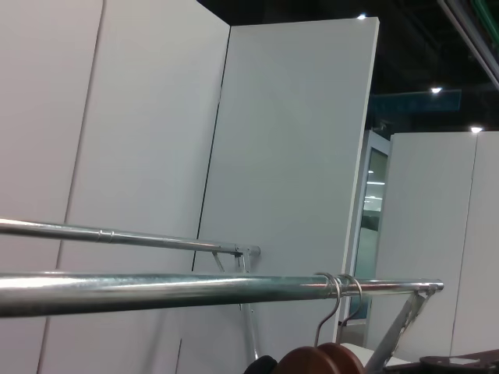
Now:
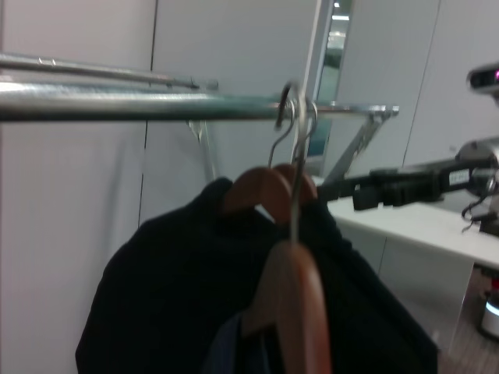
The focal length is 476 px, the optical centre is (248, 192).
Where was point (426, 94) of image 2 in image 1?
[469, 262]
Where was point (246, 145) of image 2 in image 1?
[288, 312]
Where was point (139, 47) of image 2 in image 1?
[189, 215]
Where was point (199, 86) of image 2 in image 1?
[242, 253]
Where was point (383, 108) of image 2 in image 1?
[427, 284]
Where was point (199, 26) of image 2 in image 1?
[244, 198]
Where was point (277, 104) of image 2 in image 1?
[322, 285]
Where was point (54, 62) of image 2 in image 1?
[113, 233]
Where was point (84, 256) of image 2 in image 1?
out of view
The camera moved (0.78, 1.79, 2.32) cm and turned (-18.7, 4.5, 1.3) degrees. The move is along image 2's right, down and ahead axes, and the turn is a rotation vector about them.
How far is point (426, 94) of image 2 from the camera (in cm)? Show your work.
Match in image 1: (469, 262)
Lens distortion: small
Corrected for the turn = (469, 262) rotated by (18.7, -4.5, -1.3) degrees = (426, 101)
Parallax in y = 101 - 94 = 7 px, too small to triangulate
Estimated depth: about 194.3 cm
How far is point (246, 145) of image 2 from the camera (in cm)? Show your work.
Match in image 1: (288, 312)
Lens distortion: small
Corrected for the turn = (288, 312) rotated by (18.7, -4.5, -1.3) degrees = (251, 153)
Parallax in y = 153 - 145 = 8 px, too small to triangulate
Estimated depth: about 105.3 cm
